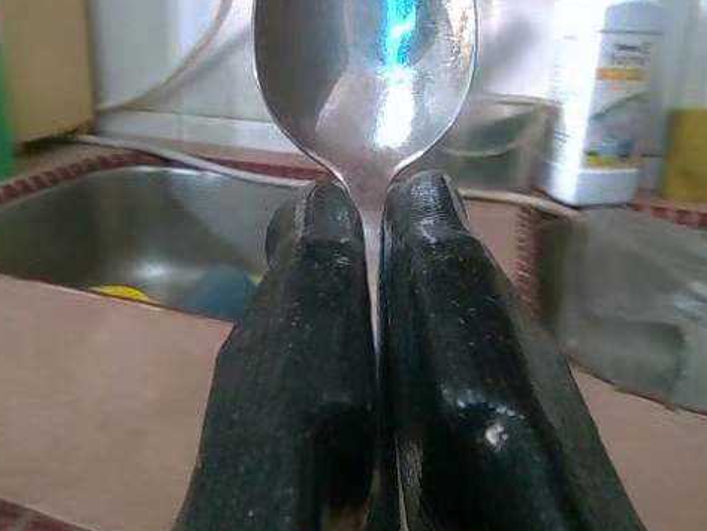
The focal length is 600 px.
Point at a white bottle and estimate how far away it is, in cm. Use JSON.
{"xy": [609, 26], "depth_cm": 51.8}
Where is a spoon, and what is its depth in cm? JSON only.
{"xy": [363, 29], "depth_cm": 11.6}
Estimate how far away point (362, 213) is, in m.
0.112
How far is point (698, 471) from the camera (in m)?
0.236
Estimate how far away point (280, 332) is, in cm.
6.2
